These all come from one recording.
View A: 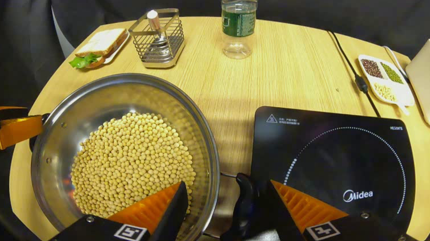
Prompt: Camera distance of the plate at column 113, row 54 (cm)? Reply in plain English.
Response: It's roughly 36.5 centimetres from the lens.

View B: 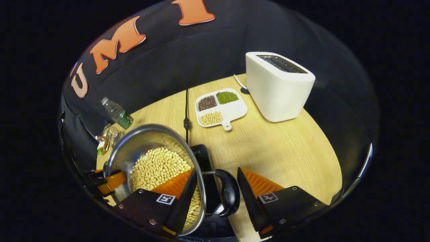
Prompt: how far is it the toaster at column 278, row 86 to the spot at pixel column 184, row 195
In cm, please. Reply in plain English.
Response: Looks like 25.1 centimetres.

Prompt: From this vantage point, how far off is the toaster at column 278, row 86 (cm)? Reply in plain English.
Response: Around 17.9 centimetres.

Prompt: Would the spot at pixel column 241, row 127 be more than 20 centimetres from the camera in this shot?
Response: Yes

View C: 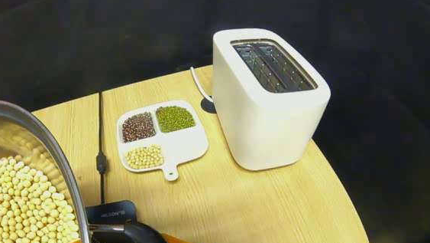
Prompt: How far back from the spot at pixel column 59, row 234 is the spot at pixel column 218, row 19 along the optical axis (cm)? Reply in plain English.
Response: I'd say 45.7 centimetres.

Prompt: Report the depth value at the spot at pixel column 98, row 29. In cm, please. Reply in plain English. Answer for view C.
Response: Close to 49.0 centimetres.

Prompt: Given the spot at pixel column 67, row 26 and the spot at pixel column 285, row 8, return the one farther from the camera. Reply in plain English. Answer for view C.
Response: I think the spot at pixel column 285, row 8.

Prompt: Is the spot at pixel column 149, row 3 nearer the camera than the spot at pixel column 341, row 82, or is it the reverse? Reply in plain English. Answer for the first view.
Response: The closer one is the spot at pixel column 341, row 82.

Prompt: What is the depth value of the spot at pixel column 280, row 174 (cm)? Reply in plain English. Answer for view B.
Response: Close to 18.8 centimetres.

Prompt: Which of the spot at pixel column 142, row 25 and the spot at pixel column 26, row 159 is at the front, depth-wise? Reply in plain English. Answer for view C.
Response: Going with the spot at pixel column 26, row 159.

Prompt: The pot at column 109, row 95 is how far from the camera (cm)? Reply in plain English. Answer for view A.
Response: Approximately 23.0 centimetres.

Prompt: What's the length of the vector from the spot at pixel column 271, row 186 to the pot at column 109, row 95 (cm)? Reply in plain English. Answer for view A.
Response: Best guess: 24.3 centimetres.

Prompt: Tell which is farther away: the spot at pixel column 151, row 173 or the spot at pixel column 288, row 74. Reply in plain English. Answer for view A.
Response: Farther: the spot at pixel column 288, row 74

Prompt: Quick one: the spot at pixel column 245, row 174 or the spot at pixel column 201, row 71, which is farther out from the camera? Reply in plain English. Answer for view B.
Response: The spot at pixel column 201, row 71 is the farther one.

